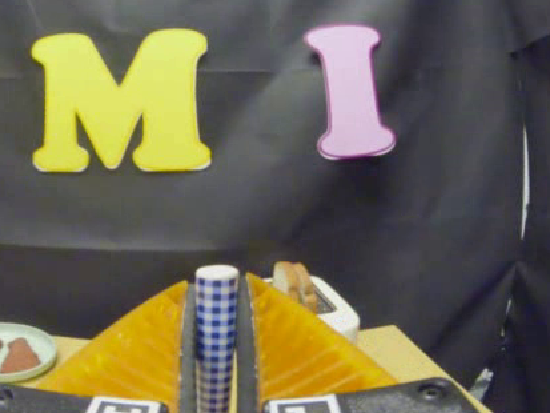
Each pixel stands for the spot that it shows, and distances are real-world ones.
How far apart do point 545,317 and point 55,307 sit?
1050 mm

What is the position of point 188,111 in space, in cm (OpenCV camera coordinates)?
(-16.1, -20.1, 77.0)

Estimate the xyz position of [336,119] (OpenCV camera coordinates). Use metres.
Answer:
(0.122, -0.192, 0.823)

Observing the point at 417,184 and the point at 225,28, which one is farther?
the point at 417,184

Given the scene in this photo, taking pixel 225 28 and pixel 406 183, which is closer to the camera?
pixel 225 28

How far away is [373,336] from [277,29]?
725 mm

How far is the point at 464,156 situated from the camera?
88.3 cm

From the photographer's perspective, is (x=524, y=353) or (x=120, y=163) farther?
(x=524, y=353)

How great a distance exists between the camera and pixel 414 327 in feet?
3.01

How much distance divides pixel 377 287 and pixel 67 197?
65.7cm

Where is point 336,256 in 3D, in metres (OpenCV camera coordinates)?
(0.125, 0.120, 0.867)

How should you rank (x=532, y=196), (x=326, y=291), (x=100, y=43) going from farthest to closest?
(x=532, y=196), (x=100, y=43), (x=326, y=291)

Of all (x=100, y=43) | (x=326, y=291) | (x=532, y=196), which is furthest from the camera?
(x=532, y=196)

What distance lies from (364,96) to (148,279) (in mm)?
588

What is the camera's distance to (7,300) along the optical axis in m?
0.73

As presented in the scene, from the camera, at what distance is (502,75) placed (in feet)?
2.77

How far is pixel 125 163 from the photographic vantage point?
761 mm

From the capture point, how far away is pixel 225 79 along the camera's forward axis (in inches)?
30.65

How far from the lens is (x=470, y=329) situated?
949 mm

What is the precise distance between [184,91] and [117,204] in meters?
0.28

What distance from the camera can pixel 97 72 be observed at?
2.377 feet

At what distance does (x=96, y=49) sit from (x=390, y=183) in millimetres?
668

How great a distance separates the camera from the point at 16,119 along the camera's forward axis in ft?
2.29
